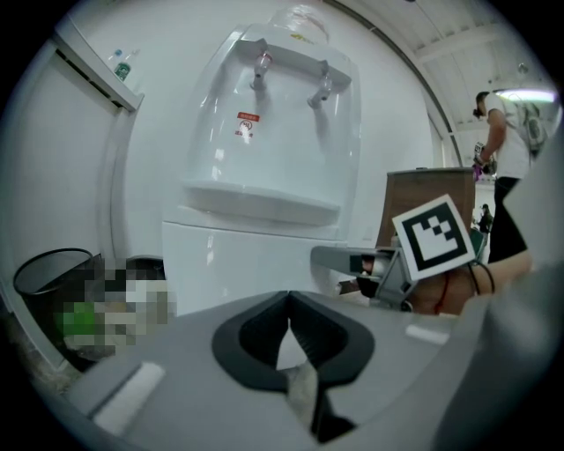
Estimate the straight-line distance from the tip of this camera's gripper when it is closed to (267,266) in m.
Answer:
0.088

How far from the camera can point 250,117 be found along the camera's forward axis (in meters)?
0.176

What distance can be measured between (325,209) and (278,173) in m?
0.094

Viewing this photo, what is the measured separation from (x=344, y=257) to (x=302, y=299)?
9.6 centimetres

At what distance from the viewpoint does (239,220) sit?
16.6 centimetres

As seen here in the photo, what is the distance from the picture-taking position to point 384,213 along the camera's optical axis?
65.5cm

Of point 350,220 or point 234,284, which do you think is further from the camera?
point 350,220

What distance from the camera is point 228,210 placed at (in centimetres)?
15.5

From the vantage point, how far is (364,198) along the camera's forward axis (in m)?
0.605

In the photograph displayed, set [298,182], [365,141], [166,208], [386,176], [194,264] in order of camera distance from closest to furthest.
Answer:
[166,208] < [194,264] < [298,182] < [365,141] < [386,176]

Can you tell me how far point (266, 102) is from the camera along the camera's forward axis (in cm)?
17.7

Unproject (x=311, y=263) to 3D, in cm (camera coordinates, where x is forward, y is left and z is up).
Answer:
(21.0, -4.5, -6.3)

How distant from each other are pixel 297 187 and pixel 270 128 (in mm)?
109

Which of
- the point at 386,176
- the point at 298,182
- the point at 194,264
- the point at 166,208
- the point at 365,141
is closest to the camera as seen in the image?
the point at 166,208

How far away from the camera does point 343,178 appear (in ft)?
0.701

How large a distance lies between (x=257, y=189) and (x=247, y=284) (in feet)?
0.460

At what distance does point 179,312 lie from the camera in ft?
0.551

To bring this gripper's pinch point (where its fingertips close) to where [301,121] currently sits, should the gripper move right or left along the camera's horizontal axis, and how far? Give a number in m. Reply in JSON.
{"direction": "right", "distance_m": 0.024}

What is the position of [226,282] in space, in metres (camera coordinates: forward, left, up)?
(0.180, 0.084, -0.085)

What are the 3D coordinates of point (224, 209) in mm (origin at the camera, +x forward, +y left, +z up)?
(154, 73, 20)

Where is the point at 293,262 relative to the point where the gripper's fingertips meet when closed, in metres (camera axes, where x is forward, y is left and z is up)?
(0.092, -0.006, -0.005)

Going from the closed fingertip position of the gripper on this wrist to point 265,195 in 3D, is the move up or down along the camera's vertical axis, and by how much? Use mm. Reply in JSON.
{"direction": "up", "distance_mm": 88}

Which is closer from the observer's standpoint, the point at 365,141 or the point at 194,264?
the point at 194,264

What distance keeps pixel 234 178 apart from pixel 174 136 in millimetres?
106

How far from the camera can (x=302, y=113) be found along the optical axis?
0.196 meters

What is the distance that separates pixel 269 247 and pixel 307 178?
0.430 feet

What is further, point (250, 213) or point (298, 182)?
point (298, 182)
